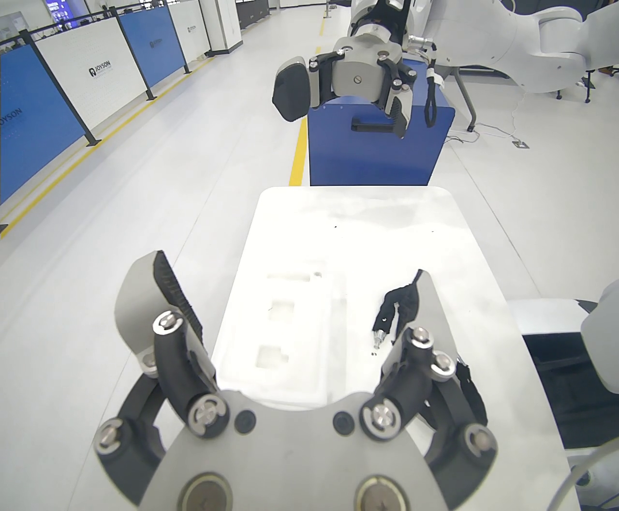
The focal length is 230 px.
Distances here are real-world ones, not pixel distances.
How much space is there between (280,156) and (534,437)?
7.158 ft

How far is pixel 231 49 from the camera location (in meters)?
4.911

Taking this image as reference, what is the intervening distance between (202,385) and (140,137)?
339.0 cm

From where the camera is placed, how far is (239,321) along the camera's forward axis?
0.454 metres

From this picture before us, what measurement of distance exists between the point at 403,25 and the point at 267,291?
454 mm

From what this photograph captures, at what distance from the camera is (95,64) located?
2.475m

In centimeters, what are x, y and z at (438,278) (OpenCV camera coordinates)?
(32.2, 4.4, 51.4)

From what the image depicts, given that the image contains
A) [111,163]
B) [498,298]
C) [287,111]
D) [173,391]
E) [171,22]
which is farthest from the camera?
[171,22]

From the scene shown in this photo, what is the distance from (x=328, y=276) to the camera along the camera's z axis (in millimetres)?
500

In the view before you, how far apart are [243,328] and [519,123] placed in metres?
3.367

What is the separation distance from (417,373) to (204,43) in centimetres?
667.9

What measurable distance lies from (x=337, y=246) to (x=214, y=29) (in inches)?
253.83

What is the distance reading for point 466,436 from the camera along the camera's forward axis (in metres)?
0.059

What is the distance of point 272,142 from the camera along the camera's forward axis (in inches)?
87.42

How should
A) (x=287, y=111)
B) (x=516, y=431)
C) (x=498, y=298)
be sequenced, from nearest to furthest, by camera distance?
1. (x=287, y=111)
2. (x=516, y=431)
3. (x=498, y=298)

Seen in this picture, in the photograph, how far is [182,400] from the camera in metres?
0.065

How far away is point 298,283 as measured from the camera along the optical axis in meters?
0.501

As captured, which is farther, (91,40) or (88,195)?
(91,40)

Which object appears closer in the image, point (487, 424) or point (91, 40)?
point (487, 424)

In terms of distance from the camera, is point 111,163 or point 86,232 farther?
point 111,163

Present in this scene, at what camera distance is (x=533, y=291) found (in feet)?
3.675

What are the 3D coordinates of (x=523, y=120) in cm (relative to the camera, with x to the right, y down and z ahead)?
(242.4, -148.3, 224.8)

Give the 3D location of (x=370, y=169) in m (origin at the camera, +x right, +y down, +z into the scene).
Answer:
(0.244, -0.296, 0.756)
